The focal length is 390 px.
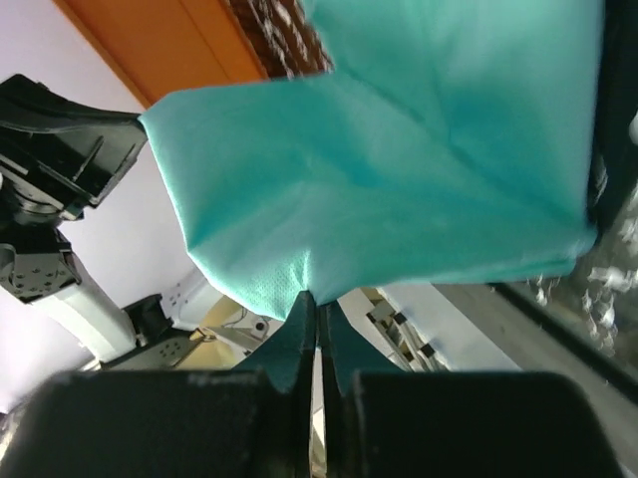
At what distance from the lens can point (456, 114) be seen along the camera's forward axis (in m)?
0.22

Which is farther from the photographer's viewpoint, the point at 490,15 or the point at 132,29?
the point at 132,29

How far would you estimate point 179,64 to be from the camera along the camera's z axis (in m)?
0.46

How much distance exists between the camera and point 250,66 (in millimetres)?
504

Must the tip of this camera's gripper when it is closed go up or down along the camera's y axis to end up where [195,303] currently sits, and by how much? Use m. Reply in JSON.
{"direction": "down", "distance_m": 0.070}

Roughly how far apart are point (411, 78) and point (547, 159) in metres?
0.10

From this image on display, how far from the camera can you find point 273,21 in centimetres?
41.9

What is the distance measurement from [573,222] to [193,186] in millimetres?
193

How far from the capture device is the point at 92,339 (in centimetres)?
51.0

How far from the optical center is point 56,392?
3.3cm

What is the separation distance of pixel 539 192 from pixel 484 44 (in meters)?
0.08

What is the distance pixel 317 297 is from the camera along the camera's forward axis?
13.1cm

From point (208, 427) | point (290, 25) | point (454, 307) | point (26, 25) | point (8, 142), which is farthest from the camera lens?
point (26, 25)

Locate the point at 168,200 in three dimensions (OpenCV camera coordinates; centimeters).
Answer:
(-32.6, -9.1, 82.5)

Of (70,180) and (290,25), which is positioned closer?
(70,180)

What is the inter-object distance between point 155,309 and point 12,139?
0.36 metres

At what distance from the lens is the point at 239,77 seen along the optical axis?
50.3 centimetres

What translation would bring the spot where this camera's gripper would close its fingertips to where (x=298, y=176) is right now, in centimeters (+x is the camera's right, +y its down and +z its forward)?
(-1.2, -5.6, 6.4)

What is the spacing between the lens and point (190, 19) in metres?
0.44

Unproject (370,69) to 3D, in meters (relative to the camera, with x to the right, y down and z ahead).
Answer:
(0.031, -0.115, 0.257)

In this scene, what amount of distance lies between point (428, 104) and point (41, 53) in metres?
0.66

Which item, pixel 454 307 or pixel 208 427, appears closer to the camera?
pixel 208 427

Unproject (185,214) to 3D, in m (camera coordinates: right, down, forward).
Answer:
(-0.069, -0.015, 0.197)

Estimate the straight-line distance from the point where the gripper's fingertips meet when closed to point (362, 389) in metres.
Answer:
0.11

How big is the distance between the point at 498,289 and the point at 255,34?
44.0cm

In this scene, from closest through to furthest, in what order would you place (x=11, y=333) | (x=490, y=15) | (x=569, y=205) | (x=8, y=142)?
(x=490, y=15)
(x=569, y=205)
(x=8, y=142)
(x=11, y=333)

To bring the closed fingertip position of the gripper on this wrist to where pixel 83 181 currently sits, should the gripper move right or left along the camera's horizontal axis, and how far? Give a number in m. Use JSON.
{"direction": "left", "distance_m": 0.187}
